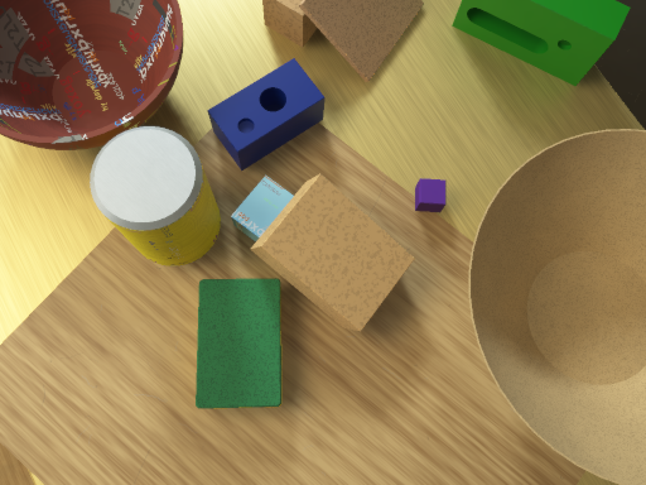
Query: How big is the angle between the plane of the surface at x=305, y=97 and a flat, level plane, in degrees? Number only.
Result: 0
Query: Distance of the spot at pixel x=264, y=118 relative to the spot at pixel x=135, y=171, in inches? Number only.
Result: 5.1
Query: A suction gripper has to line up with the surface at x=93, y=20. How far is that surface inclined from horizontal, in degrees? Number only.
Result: 50
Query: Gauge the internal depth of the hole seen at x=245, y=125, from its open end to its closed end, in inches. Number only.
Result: 0.2
